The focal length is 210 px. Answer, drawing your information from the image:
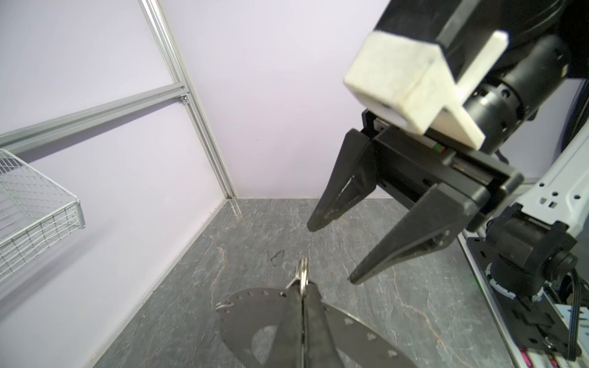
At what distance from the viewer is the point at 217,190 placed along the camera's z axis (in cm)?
82.3

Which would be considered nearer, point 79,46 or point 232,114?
point 79,46

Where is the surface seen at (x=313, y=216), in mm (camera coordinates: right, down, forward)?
(13, 26, 164)

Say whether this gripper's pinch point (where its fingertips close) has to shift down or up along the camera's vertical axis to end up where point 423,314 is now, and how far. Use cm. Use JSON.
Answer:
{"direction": "down", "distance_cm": 17.0}

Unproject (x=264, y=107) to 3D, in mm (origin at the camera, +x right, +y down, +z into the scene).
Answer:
(-102, -217, 647)

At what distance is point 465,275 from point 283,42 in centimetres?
64.6

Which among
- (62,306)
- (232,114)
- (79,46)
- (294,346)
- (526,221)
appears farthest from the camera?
(232,114)

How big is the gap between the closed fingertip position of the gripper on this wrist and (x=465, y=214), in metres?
0.090

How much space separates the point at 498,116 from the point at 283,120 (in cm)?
57.0

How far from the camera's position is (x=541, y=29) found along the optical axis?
4.13 inches

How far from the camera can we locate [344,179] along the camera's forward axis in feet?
0.494

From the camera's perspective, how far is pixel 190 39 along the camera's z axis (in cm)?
60.0

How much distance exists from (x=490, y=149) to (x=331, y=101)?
498 millimetres

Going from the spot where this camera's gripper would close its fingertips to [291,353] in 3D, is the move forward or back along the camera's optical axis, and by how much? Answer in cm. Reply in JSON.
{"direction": "back", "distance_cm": 3.4}

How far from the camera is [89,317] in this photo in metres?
0.435

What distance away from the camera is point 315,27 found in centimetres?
50.8

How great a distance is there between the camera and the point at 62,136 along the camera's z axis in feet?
1.257

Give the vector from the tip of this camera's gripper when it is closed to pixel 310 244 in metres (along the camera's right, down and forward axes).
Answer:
(0.035, 0.105, 0.453)

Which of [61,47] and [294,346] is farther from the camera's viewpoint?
[61,47]

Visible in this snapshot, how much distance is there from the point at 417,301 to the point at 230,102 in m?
0.690

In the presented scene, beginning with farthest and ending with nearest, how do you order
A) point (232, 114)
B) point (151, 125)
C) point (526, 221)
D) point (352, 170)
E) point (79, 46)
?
1. point (232, 114)
2. point (151, 125)
3. point (79, 46)
4. point (526, 221)
5. point (352, 170)

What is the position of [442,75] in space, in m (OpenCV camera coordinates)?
(0.048, -0.033, 0.068)

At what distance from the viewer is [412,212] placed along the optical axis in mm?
119

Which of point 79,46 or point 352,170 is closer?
point 352,170

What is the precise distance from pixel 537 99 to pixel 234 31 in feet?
2.082

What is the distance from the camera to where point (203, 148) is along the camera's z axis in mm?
760

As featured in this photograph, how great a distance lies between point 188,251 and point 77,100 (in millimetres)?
425
